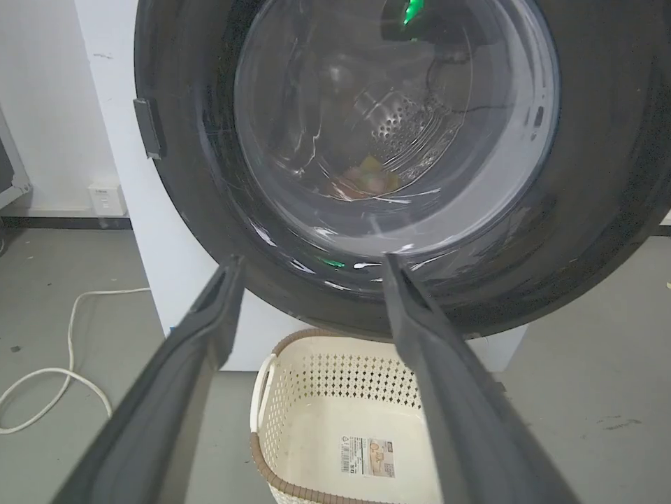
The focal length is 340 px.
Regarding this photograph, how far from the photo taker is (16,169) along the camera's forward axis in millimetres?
915

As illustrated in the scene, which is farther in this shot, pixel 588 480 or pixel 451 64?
pixel 588 480

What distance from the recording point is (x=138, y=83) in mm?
322

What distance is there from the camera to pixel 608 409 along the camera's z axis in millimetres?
633

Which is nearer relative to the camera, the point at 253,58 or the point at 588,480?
the point at 253,58

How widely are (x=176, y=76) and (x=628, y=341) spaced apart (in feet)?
3.29

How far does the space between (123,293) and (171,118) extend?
2.112ft

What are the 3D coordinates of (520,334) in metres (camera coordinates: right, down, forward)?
(0.315, 0.142, 0.596)

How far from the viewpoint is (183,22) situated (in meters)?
0.30

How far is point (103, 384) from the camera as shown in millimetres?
611

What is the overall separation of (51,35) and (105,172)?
0.36 meters

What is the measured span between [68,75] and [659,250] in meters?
1.80

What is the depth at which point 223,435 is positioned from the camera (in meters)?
0.55

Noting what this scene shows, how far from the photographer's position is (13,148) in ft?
2.96

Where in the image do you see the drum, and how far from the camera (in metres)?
[393,126], 0.428 metres

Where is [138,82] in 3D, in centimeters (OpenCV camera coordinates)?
(-19.8, -17.0, 32.2)

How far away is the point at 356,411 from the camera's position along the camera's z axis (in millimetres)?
597

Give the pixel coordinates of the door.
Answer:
(474,176)

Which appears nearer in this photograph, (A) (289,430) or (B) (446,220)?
(B) (446,220)
